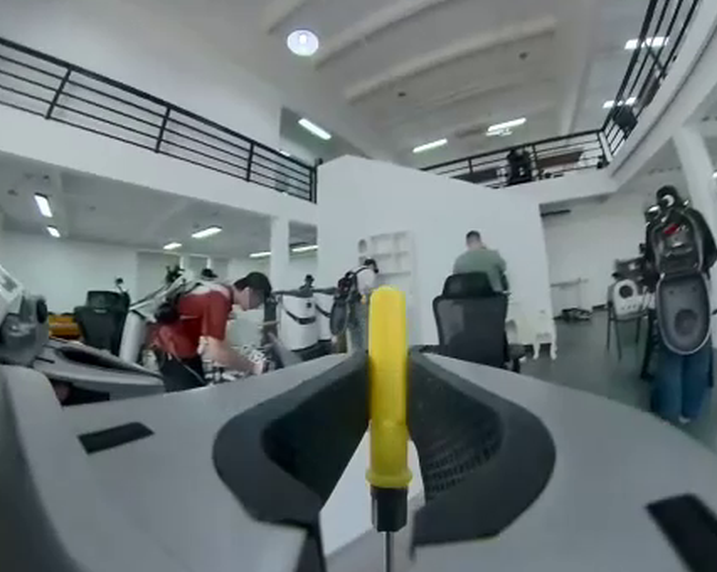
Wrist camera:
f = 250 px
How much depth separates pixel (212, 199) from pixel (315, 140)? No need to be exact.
approximately 3.5 metres
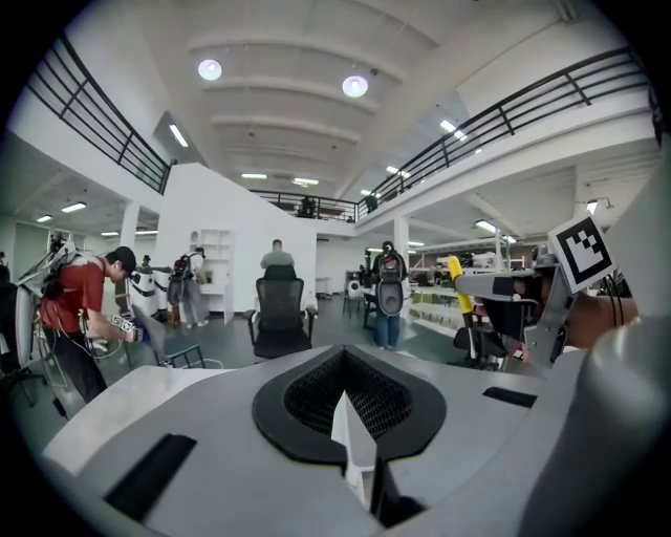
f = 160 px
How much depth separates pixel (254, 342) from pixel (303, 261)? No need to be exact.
approximately 2.3 metres
